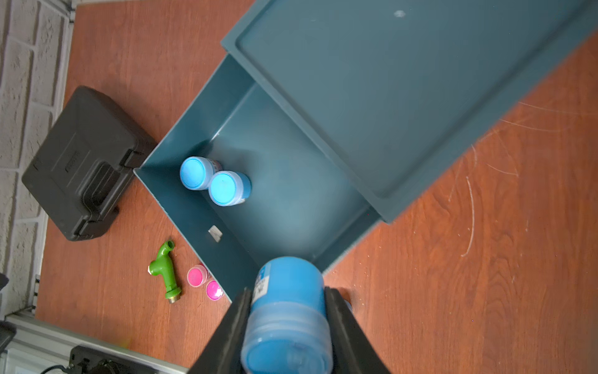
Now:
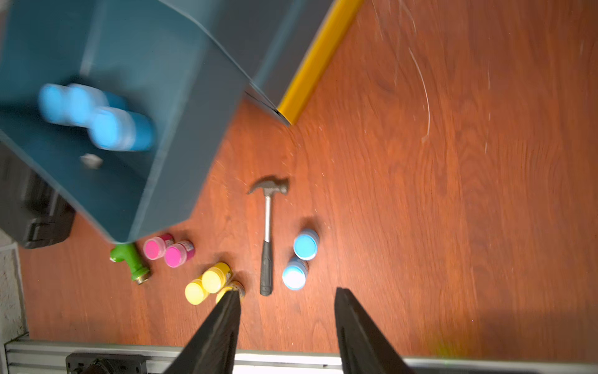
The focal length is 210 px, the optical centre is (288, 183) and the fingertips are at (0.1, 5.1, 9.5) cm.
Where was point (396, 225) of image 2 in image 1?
[423, 320]
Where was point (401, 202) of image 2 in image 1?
[432, 302]
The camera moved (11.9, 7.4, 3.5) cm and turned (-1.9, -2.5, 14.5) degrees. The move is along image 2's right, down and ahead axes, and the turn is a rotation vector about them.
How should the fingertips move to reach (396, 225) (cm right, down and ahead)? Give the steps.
In image 1: (423, 320)
Lens distortion: small
Without the rotation = (423, 320) rotated by (1.9, 2.5, -14.5) degrees = (464, 275)
Shift in x = 464 - 396 = 68 px
Pixels from centre = 464 - 288 = 176 px
Depth = (focal length · move right - pixels from centre · move ahead) / shift = (210 · 11.9 - 176 · 3.5) / 68 = (2499 - 616) / 68 = 1883 / 68 = 27.7 cm
Right of the camera ≈ 14.3 cm
Down from the camera ≈ 5.1 cm
Offset = (right, down, depth) - fingertips = (14.3, 5.1, 27.7) - (0.1, 5.1, 9.5) = (14.2, 0.0, 18.2) cm
Would closing now pinch that exact spot? no
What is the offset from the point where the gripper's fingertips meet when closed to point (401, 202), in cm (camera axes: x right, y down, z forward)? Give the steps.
In image 1: (432, 302)
Lens distortion: small
Without the rotation = (432, 302) rotated by (1.9, 2.5, -14.5) degrees = (469, 256)
Shift in x = 469 - 401 = 68 px
Pixels from centre = 469 - 288 = 181 px
Depth = (focal length · move right - pixels from centre · move ahead) / shift = (210 · 11.9 - 181 · 3.5) / 68 = (2499 - 633.5) / 68 = 1865.5 / 68 = 27.4 cm
Right of the camera ≈ 14.8 cm
Down from the camera ≈ 2.3 cm
Offset = (right, down, depth) - fingertips = (14.8, 2.3, 27.4) - (0.1, 5.1, 9.5) = (14.7, -2.8, 17.9) cm
Would closing now pinch that exact spot? no
